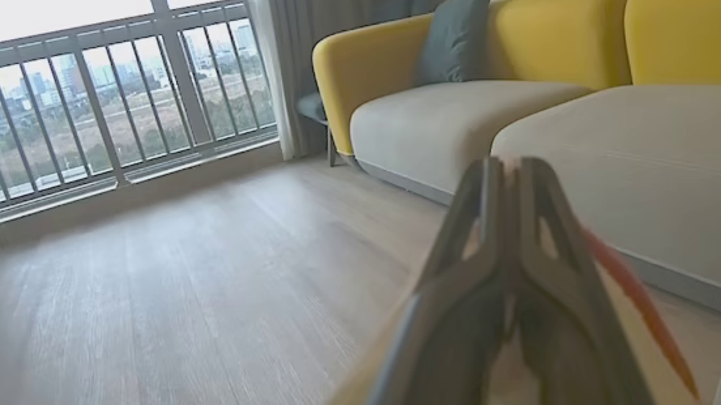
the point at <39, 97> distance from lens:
12.2 ft
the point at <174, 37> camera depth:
12.7 ft
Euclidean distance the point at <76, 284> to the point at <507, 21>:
6.2 ft
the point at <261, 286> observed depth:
7.1 ft
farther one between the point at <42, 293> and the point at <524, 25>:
the point at <42, 293>
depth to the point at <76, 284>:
8.9 ft
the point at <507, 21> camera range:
8.2 ft
